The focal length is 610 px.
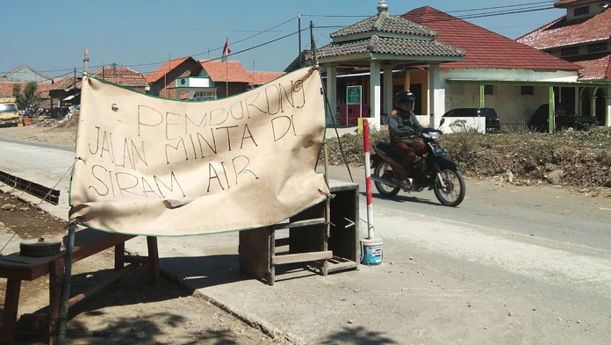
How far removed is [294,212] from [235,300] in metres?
0.95

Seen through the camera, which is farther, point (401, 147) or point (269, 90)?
point (401, 147)

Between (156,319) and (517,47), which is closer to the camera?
(156,319)

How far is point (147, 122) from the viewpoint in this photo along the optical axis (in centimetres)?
528

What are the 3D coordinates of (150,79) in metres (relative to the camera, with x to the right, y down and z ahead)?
(-19.04, -11.44, 75.19)

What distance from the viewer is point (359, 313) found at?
500 cm

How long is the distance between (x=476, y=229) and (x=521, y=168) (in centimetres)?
643

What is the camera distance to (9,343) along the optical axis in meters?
4.45

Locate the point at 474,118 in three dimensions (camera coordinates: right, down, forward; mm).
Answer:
(6853, -2207, 24812)

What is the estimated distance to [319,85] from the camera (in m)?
5.96

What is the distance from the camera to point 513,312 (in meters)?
4.99

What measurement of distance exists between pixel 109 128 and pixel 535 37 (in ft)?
163

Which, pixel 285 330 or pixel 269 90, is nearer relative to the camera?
pixel 285 330

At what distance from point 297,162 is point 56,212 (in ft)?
19.9

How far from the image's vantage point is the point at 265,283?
5.80 m

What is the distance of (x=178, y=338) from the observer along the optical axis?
180 inches

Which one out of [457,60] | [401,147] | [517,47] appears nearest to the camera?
[401,147]

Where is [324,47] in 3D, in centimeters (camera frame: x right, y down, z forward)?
(89, -585, 2873)

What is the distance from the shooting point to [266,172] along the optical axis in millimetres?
5547

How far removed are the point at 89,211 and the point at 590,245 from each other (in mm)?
5992

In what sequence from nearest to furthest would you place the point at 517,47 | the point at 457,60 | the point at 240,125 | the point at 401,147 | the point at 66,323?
the point at 66,323 < the point at 240,125 < the point at 401,147 < the point at 457,60 < the point at 517,47

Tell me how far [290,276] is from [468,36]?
3379 centimetres

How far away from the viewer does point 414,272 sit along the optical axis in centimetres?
629
